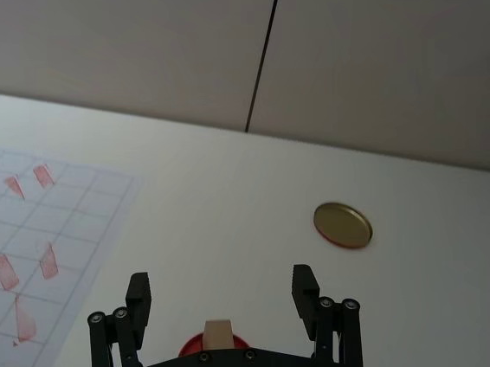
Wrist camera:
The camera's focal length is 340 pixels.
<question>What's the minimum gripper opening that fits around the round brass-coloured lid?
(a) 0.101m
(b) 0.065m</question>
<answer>b</answer>
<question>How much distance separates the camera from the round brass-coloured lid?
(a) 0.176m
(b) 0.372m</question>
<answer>b</answer>
